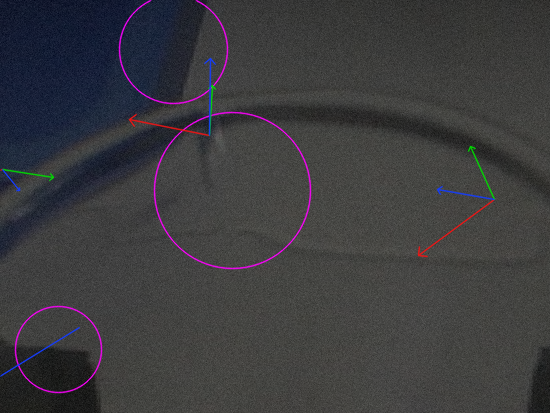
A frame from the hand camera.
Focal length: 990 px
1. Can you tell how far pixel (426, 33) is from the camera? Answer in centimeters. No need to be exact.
36 centimetres
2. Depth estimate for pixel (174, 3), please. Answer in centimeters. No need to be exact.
31 centimetres
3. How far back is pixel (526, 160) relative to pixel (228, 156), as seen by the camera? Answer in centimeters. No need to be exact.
18 centimetres
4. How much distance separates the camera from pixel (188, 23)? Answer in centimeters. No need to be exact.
33 centimetres
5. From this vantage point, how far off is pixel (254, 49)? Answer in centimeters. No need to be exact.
35 centimetres
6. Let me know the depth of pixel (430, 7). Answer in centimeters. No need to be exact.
37 centimetres
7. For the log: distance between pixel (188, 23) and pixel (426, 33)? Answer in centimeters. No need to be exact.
9 centimetres
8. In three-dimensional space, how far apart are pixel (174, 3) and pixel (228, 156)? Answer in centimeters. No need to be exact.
20 centimetres
